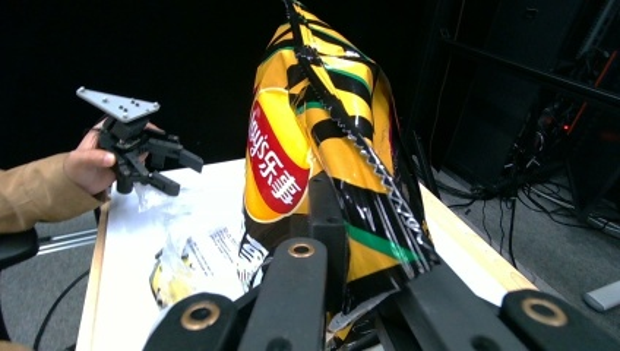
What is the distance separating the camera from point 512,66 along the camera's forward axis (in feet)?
3.518

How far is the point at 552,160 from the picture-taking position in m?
1.781

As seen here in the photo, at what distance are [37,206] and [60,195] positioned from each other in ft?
0.114

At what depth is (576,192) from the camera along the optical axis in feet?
5.139

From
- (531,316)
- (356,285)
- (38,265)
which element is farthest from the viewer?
(38,265)

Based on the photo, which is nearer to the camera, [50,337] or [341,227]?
[341,227]

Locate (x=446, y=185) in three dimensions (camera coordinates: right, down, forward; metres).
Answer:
(0.750, 0.053, 1.734)

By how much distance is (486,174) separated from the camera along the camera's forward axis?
5.360ft

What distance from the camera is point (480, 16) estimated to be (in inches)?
49.86

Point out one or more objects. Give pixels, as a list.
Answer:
- chip bag (307, 132)

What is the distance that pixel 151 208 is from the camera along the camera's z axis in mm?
527

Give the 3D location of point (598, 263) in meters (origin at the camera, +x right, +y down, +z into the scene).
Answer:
(1.270, 0.389, 1.387)

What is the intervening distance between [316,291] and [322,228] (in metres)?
0.019

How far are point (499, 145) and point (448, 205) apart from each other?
0.379m

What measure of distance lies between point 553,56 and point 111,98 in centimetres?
150.3

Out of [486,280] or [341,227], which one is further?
[486,280]

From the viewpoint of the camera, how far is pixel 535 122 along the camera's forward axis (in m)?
1.550

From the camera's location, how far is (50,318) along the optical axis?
106.6 centimetres
